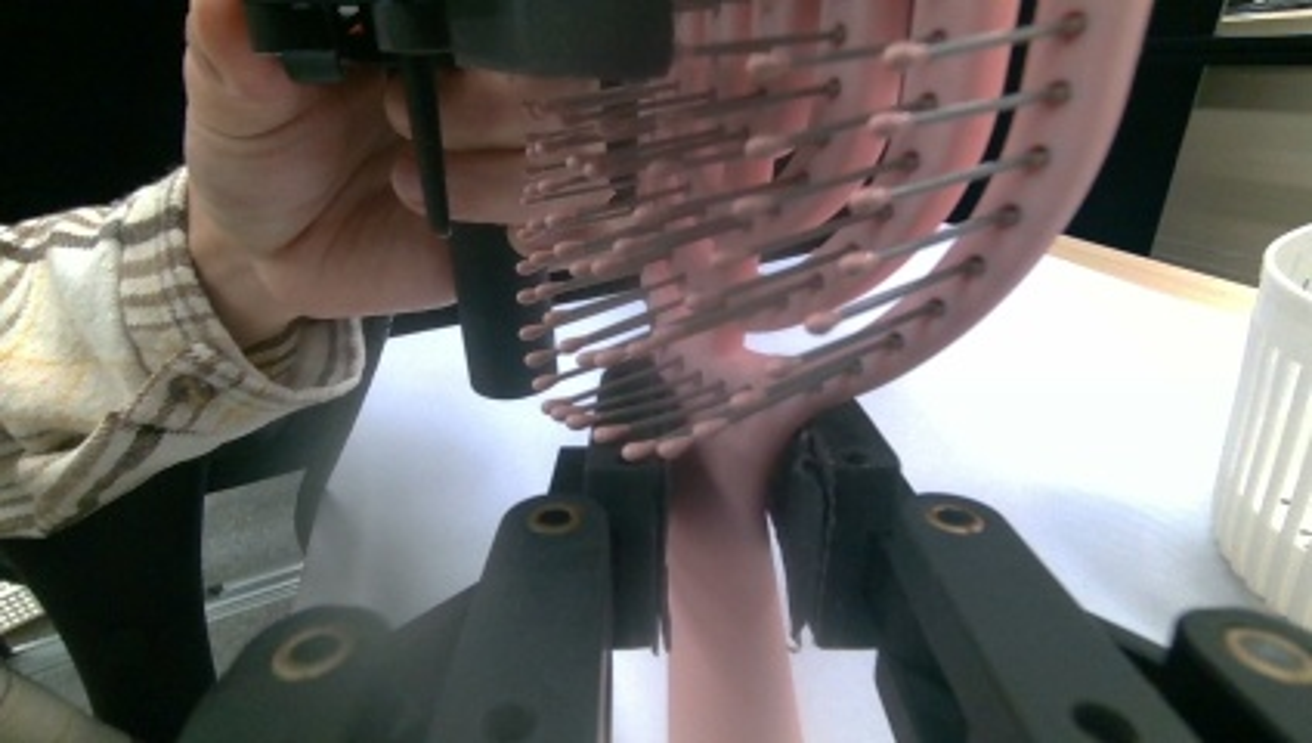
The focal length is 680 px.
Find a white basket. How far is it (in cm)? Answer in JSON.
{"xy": [1264, 481], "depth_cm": 19.7}
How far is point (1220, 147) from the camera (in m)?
1.165
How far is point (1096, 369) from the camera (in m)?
0.346
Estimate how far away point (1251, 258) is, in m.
1.232
